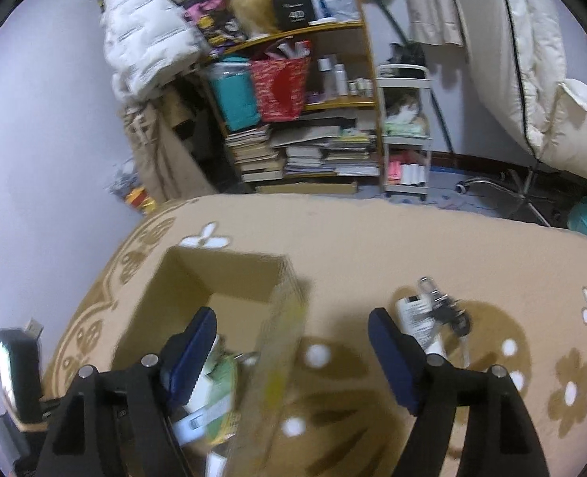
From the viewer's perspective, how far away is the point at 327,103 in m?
0.859

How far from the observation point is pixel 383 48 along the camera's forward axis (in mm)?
779

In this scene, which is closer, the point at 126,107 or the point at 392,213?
the point at 392,213

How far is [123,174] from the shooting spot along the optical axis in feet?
3.309

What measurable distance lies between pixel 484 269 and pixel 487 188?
100.2cm

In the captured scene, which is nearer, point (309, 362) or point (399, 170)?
point (309, 362)

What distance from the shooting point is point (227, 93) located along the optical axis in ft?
2.681

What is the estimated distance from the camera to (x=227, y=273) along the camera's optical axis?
265 millimetres

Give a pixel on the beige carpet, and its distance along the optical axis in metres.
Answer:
(372, 237), 0.349 metres

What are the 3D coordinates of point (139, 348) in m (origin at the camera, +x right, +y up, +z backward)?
(-0.162, -0.114, -0.200)

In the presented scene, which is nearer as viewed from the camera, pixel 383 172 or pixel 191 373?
pixel 191 373

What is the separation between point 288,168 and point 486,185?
101.2cm

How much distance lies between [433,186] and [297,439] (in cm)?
116.5

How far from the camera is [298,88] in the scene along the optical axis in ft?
2.488

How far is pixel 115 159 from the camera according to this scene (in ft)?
3.314

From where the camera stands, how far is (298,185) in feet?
3.786

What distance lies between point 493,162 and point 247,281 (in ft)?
4.562

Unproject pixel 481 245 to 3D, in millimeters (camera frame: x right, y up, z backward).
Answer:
(282, -8, -287)
